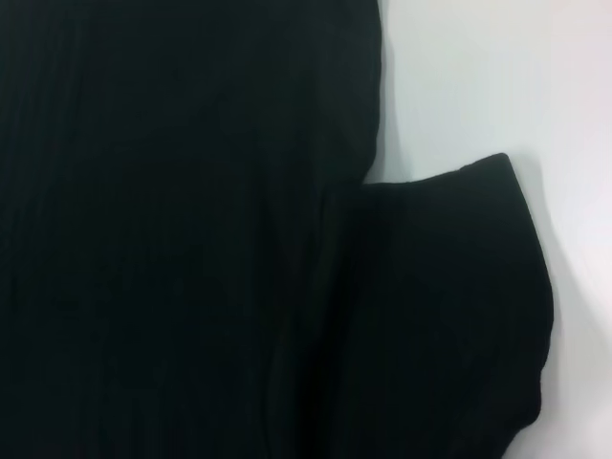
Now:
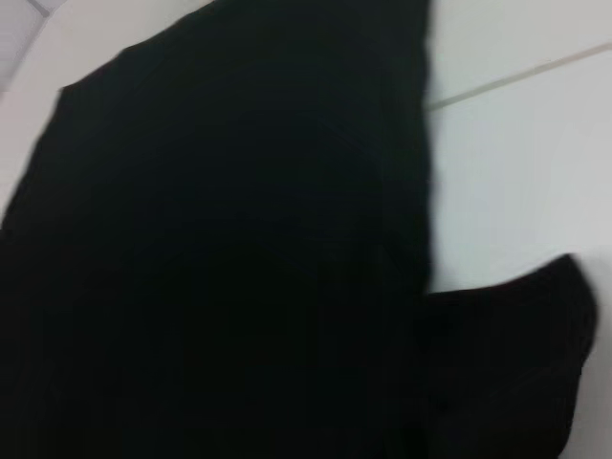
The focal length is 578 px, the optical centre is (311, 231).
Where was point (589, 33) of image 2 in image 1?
out of view
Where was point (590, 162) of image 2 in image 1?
[592, 32]
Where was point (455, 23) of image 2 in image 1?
out of view
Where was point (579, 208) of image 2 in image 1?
[581, 88]
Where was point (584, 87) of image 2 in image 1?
out of view
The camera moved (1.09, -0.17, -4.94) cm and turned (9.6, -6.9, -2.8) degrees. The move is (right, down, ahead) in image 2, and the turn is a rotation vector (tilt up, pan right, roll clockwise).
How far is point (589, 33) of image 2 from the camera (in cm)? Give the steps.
Same point in image 1: out of view, so can't triangulate
Depth: about 32.1 cm
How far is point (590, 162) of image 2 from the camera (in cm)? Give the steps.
Same point in image 1: (592, 32)
Lens distortion: small
Corrected for the turn = (592, 32) rotated by (-9.6, 6.9, 2.8) degrees = (677, 141)
Shift in x = 677 - 590 = 87 px
Pixels from centre = 677 - 311 = 366 px
Depth = (focal length * move right - pixels from centre * move ahead) / shift = (578 * 1.09 - 366 * (-4.94)) / 87 = (630.02 - (-1808.04)) / 87 = 2438.06 / 87 = 28.0 cm
